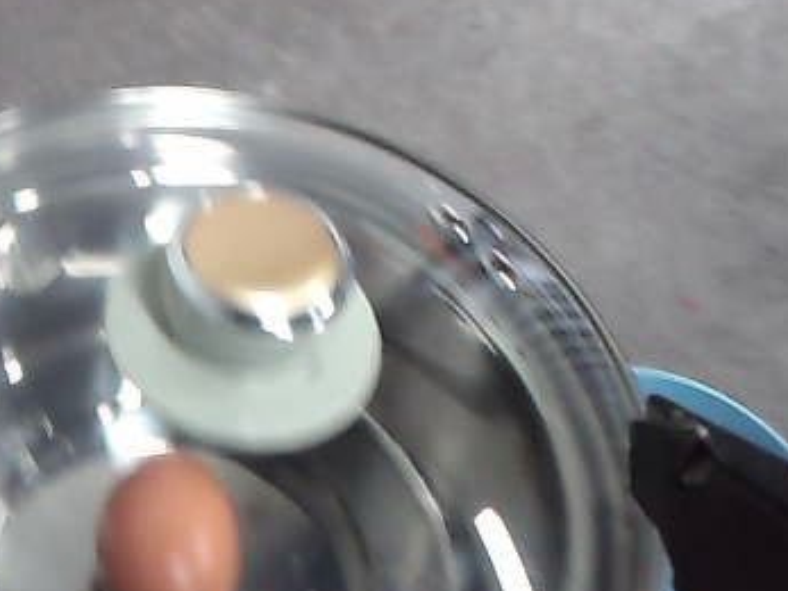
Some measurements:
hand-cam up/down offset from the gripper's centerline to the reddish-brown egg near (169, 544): down 12.3 cm
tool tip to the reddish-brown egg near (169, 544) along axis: 13.8 cm
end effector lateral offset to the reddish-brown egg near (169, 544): left 3.6 cm
